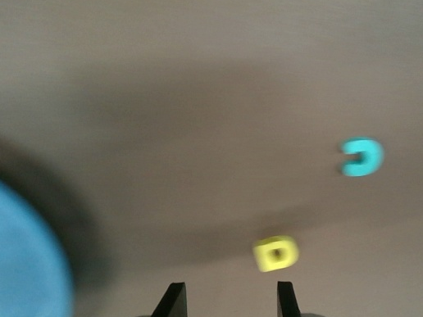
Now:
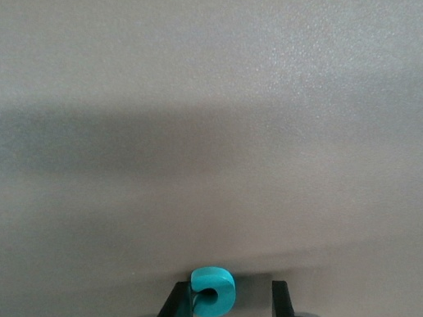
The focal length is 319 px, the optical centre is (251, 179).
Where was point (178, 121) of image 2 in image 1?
[344, 12]
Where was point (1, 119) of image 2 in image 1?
[211, 26]
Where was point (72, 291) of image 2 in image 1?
[260, 163]
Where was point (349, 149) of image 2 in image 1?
out of view
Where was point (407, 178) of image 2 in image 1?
out of view
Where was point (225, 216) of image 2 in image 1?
[377, 92]
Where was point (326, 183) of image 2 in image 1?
out of view
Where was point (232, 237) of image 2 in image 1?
[382, 109]
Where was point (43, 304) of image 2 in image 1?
[239, 174]
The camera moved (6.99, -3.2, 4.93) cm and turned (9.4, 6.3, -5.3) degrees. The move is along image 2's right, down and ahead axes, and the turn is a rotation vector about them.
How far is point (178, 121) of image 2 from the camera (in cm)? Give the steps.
Same point in image 1: (344, 12)
Lens distortion: small
Corrected for the turn = (344, 12) rotated by (-9.4, -6.3, 5.3) degrees = (314, 84)
Disparity in x = 314 − 178 = 136 px
Pixels from centre = 314 − 251 = 63 px
Depth = (focal length × move right − pixels from centre × move ahead) / disparity = (319 × 6.99 − 63 × 4.93) / 136 = (2229.81 − 310.59) / 136 = 1919.22 / 136 = 14.1 cm
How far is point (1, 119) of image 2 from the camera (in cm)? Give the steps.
Same point in image 1: (211, 26)
Lens distortion: small
Corrected for the turn = (211, 26) rotated by (-9.4, -6.3, 5.3) degrees = (190, 80)
Disparity in x = 190 − 1 = 189 px
Pixels from centre = 190 − 251 = -61 px
Depth = (focal length × move right − pixels from centre × move ahead) / disparity = (319 × 6.99 − (-61) × 4.93) / 189 = (2229.81 − (-300.73)) / 189 = 2530.54 / 189 = 13.4 cm
